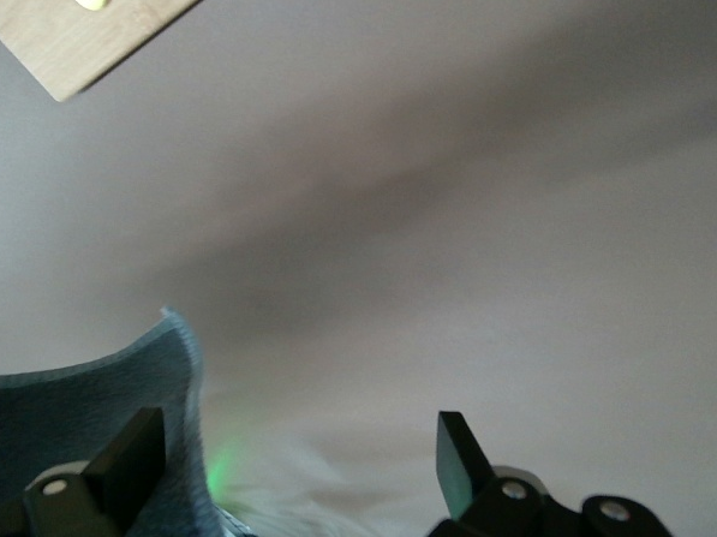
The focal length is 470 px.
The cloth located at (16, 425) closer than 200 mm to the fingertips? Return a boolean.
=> true
